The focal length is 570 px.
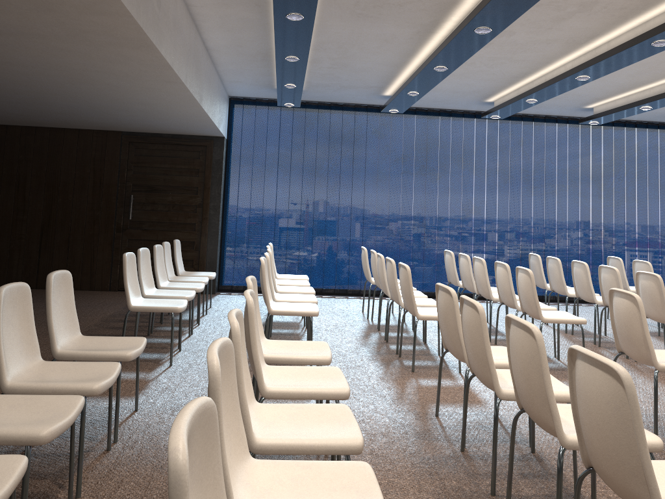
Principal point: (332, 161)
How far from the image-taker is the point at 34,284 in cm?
856

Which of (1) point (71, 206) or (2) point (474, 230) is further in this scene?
(2) point (474, 230)

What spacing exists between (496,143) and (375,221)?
2463 mm

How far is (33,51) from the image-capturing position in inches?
172

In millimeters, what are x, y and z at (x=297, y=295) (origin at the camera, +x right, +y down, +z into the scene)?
(-363, 1371, 5838)

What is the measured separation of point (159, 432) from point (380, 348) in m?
2.80

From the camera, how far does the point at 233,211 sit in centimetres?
916

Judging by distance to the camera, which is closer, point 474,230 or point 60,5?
point 60,5

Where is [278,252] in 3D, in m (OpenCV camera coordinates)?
(-0.87, 1.46, 9.15)

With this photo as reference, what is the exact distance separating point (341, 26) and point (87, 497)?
434 centimetres

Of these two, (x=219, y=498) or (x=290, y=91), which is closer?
(x=219, y=498)

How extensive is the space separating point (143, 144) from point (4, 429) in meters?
7.17

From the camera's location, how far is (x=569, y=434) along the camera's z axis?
89.7 inches

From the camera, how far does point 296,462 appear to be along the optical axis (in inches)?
75.4

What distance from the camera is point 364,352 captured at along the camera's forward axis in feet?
18.0

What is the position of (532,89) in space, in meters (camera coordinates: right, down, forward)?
(2.51, -0.90, 7.12)

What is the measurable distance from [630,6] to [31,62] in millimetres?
5034

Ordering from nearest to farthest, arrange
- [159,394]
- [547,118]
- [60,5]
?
[60,5], [159,394], [547,118]

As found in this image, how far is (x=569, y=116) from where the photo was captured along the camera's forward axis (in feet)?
32.4

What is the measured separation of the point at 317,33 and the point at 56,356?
3852mm

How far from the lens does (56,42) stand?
412cm

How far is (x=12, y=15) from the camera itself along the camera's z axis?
357 centimetres

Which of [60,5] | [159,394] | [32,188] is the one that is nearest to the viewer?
[60,5]
